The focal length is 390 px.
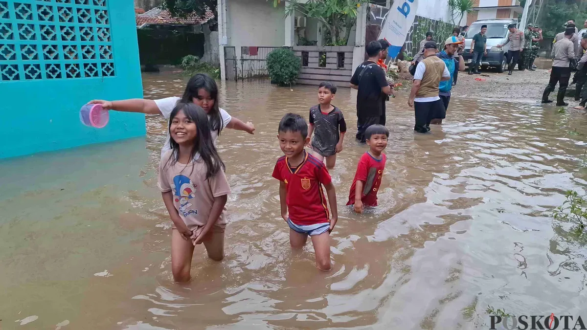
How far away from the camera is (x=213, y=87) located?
327 cm

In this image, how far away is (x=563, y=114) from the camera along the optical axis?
929 centimetres

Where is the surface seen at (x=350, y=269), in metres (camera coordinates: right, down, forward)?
(0.47, 0.86, 3.21)

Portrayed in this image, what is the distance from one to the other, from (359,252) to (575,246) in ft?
6.25

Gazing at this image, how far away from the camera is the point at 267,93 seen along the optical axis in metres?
13.6

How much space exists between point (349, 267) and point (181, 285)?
4.42ft

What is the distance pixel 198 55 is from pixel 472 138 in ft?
71.1

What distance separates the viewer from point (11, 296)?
278 centimetres

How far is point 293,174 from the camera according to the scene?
306 cm

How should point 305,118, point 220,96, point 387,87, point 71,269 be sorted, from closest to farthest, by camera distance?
point 71,269 → point 387,87 → point 305,118 → point 220,96

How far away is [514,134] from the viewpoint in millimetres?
7504

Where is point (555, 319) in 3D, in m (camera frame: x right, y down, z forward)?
(1.73, 1.02, 2.56)

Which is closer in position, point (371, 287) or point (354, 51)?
point (371, 287)

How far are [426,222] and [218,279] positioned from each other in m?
2.18

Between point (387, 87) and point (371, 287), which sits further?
point (387, 87)

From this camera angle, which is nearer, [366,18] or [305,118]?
[305,118]

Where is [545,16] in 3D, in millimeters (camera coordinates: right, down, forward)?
(22534, -13245, 34750)

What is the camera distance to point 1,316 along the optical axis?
8.44 feet

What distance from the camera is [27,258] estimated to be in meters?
3.28

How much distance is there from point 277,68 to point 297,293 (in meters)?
13.8

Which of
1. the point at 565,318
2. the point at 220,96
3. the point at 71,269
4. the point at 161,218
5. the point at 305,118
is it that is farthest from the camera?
the point at 220,96

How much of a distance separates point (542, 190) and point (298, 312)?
3.65m

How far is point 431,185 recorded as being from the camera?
16.4 ft
